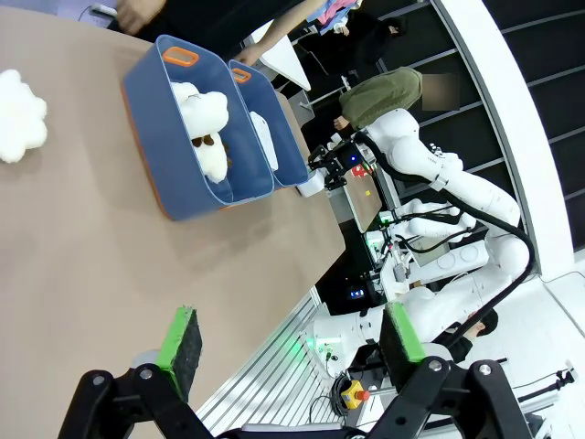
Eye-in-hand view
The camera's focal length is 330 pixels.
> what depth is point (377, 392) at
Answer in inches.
Maybe 44.2 in.
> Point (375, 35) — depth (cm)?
Close to 288.1 cm.
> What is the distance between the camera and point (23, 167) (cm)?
Its depth is about 26.7 cm.
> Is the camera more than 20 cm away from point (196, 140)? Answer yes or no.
Yes.
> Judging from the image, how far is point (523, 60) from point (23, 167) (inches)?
Somewhere around 193.0 in.
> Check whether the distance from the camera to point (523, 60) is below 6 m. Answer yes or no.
Yes.
